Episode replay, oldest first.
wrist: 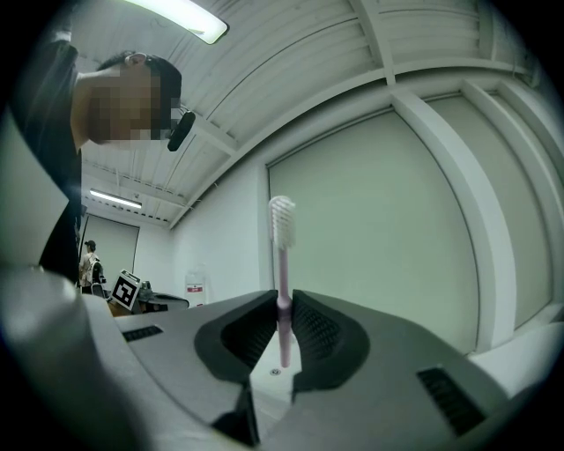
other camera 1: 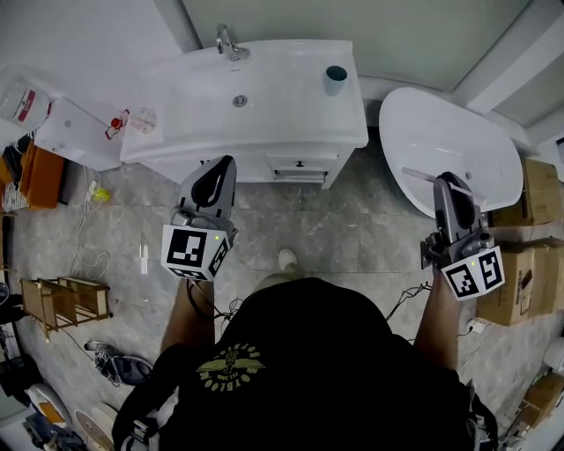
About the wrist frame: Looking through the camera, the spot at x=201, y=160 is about 5.6 feet away.
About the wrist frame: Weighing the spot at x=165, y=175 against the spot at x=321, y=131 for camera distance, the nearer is the spot at x=321, y=131.
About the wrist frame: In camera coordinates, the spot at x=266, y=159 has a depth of 5.0 feet.
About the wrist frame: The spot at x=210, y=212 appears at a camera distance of 6.4 feet.
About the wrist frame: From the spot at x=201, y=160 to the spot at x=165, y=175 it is 2.9 feet.
